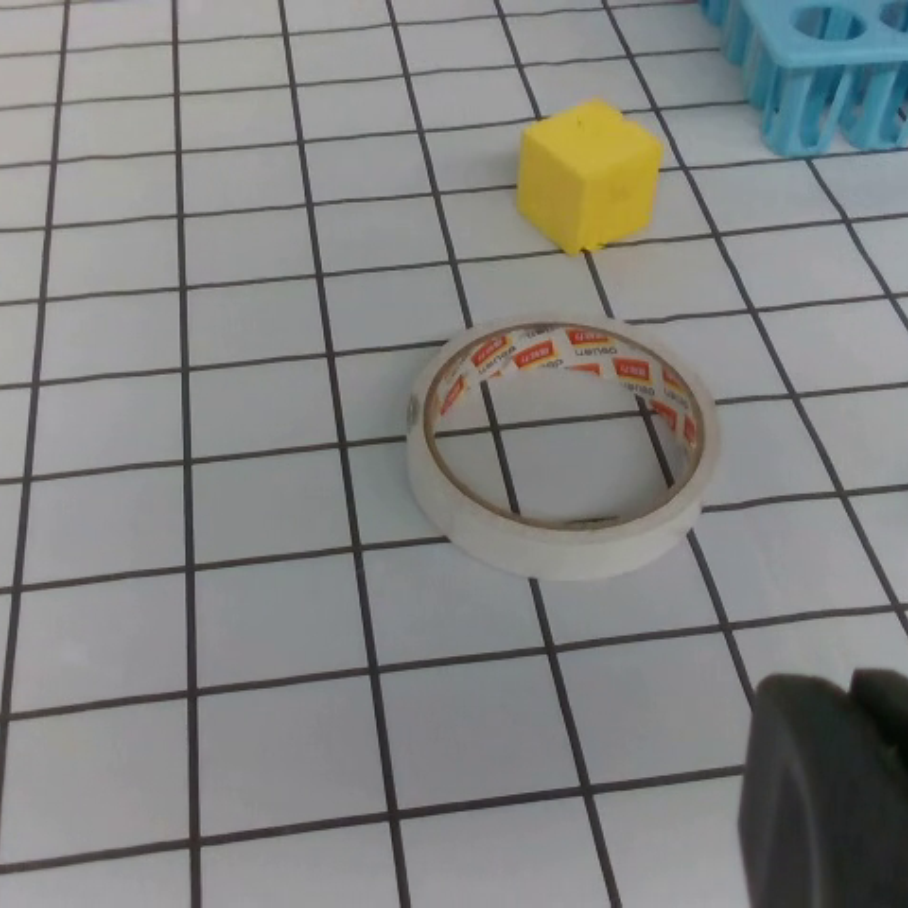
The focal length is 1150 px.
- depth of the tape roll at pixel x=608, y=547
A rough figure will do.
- Maybe 33 cm.
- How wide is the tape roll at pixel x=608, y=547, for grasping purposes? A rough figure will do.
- 9 cm or so.
